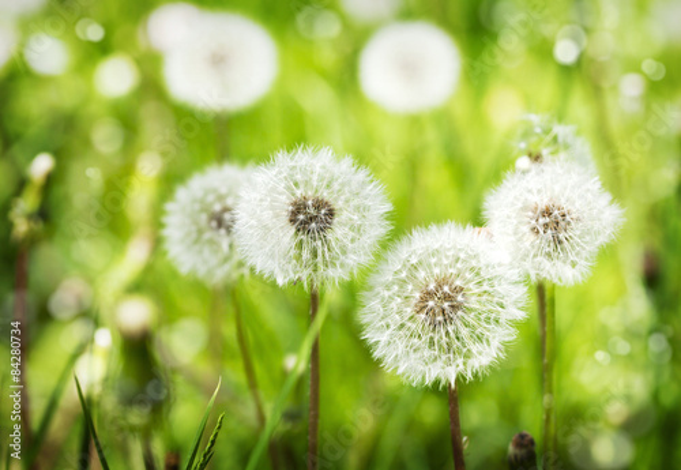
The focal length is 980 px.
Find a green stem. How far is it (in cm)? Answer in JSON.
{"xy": [548, 371], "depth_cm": 25.7}
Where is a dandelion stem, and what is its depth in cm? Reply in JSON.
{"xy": [25, 333], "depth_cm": 32.8}
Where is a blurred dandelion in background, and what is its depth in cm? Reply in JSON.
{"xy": [221, 63], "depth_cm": 45.5}
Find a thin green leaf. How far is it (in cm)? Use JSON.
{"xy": [52, 406], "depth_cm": 27.5}
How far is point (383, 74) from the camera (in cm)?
49.6
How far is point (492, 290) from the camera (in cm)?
24.7
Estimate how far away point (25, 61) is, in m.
0.53
